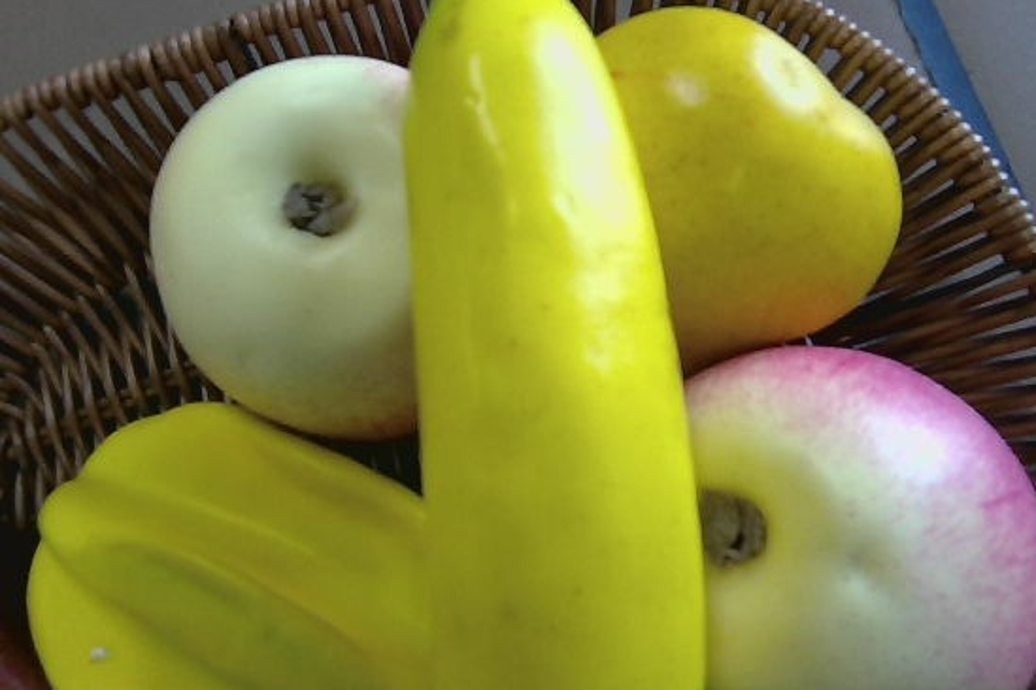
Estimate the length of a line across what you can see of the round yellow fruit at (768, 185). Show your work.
True span ≈ 6.4 cm
Edge pixels: (723, 10), (807, 333)
Span in the image = √((807 - 723)² + (333 - 10)²) = 334 px
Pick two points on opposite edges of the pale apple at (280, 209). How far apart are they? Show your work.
True span ≈ 7.2 cm
Edge pixels: (278, 65), (285, 425)
Span in the image = √((285 - 278)² + (425 - 65)²) = 360 px
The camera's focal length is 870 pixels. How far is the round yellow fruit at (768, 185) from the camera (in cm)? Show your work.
Distance from the camera = focal length · true span / span in the image = 870 · 6.4 / 334 = 16.7 cm
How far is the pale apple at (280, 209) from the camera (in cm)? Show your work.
Distance from the camera = focal length · true span / span in the image = 870 · 7.2 / 360 = 17.4 cm
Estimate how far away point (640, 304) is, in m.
0.126
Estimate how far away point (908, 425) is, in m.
0.149
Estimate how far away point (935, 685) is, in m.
0.135
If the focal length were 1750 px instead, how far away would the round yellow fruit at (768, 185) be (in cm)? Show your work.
Distance from the camera = focal length · true span / span in the image = 1750 · 6.4 / 334 = 33.5 cm
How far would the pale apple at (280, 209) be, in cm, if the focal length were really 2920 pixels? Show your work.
Distance from the camera = focal length · true span / span in the image = 2920 · 7.2 / 360 = 58.4 cm
